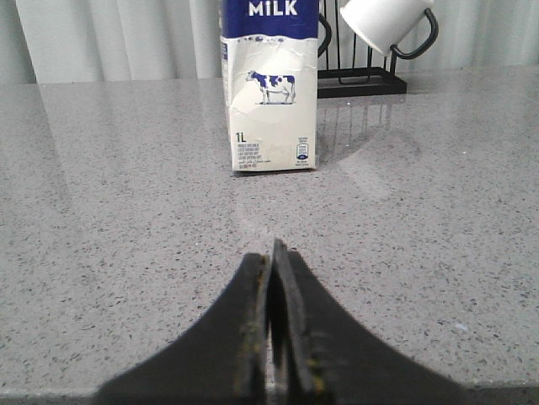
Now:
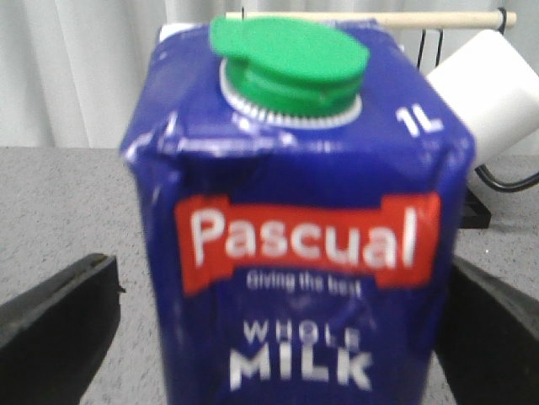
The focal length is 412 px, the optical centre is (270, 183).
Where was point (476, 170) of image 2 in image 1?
[391, 49]
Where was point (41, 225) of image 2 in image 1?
[114, 107]
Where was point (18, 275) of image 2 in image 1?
[109, 121]
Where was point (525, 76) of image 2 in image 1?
out of view
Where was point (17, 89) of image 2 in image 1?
[80, 39]
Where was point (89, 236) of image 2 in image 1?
[147, 109]
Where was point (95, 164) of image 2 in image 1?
[139, 86]
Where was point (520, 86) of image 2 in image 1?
out of view
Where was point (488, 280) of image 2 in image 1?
on the gripper
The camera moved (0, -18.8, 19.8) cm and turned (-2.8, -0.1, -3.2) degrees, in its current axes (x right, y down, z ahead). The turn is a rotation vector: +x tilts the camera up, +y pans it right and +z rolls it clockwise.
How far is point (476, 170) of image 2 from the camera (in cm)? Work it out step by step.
Same point in image 1: (391, 49)
Lens distortion: small
Without the rotation = (391, 49) rotated by (2.8, 0.1, 3.2) degrees = (402, 33)
Shift in y = 33 − 170 = -137 px
Pixels from centre = 33 − 183 = -150 px
Depth = (focal length × move down − pixels from centre × move ahead) ÷ shift = (412 × (-18.8) − (-150) × 19.8) ÷ (-137) = (-7745.6 − (-2970)) ÷ (-137) = -4775.6 ÷ (-137) = 34.9 cm
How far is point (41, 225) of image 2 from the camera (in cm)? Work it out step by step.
Same point in image 1: (114, 107)
Lens distortion: small
Without the rotation = (114, 107) rotated by (2.8, 0.1, 3.2) degrees = (118, 77)
Shift in y = 77 − 225 = -148 px
Pixels from centre = 77 − 183 = -106 px
Depth = (focal length × move down − pixels from centre × move ahead) ÷ shift = (412 × (-18.8) − (-106) × 19.8) ÷ (-148) = (-7745.6 − (-2098.8)) ÷ (-148) = -5646.8 ÷ (-148) = 38.2 cm
